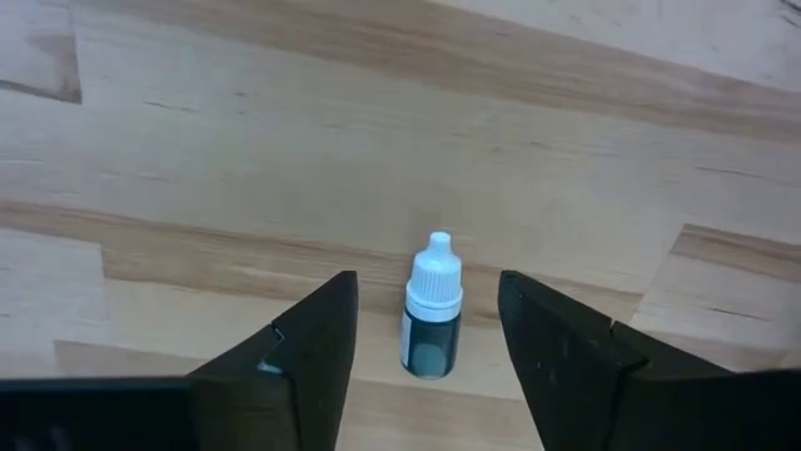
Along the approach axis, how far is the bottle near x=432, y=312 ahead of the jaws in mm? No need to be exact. 11
